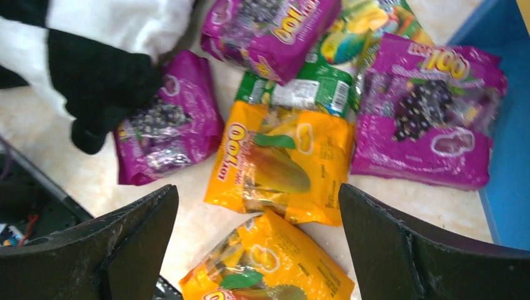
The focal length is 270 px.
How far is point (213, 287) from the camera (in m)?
0.29
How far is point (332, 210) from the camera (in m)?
0.30
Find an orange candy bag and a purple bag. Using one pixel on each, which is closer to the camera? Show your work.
Orange candy bag: pixel (282, 162), depth ≈ 30.0 cm
Purple bag: pixel (168, 137), depth ≈ 34.7 cm
Comparison: 30.0 < 34.7
Closer to the camera: orange candy bag
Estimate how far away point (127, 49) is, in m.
0.30
